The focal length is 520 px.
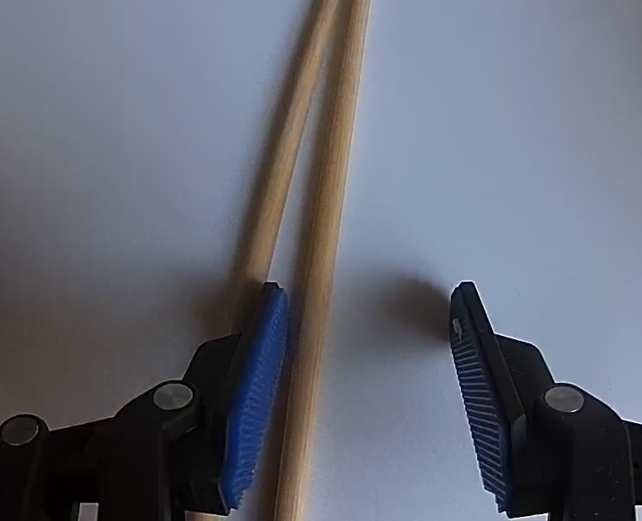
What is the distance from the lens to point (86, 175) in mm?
152

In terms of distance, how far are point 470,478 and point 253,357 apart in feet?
0.208

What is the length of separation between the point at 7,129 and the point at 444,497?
0.185m

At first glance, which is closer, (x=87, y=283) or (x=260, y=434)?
(x=260, y=434)

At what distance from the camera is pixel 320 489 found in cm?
12.0

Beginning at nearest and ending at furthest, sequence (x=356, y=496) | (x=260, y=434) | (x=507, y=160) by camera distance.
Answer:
(x=260, y=434), (x=356, y=496), (x=507, y=160)

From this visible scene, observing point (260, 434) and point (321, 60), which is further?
point (321, 60)

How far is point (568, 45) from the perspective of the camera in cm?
15.0

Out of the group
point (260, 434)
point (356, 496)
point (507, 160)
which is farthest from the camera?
point (507, 160)

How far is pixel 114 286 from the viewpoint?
140 mm

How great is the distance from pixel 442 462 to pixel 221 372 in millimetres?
61

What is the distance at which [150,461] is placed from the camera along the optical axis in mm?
69

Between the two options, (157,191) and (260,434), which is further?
(157,191)

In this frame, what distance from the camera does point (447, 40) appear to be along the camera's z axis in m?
0.154

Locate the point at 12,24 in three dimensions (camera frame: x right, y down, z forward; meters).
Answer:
(-0.140, -0.096, 0.180)

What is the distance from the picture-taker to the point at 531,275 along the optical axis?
130 millimetres

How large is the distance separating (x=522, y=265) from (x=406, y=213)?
3.5 centimetres

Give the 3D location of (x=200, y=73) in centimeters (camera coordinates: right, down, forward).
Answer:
(-4.1, -6.0, 15.9)

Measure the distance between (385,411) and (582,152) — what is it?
0.094 meters

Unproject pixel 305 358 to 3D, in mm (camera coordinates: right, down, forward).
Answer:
(-4, 24, 126)

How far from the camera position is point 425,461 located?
0.119 m

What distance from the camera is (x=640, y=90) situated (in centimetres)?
14.2

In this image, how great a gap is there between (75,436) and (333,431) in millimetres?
63
